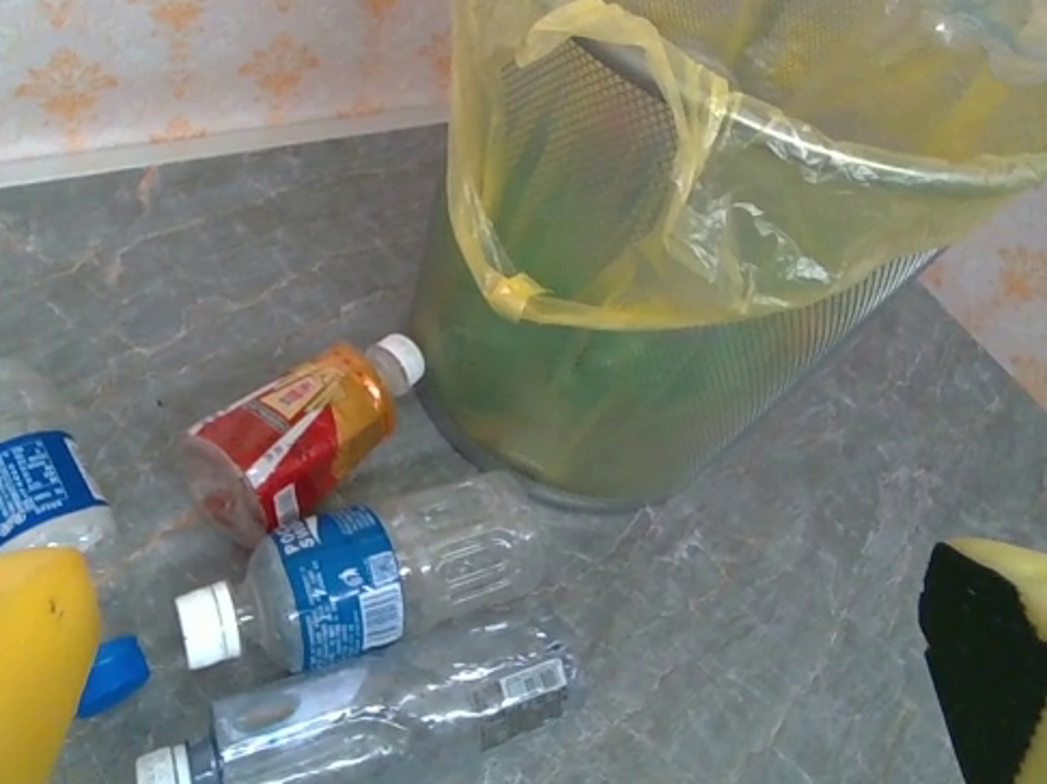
<question>how wide is the blue label at (337,556), more than 0.02 metres?</question>
<answer>Yep.</answer>
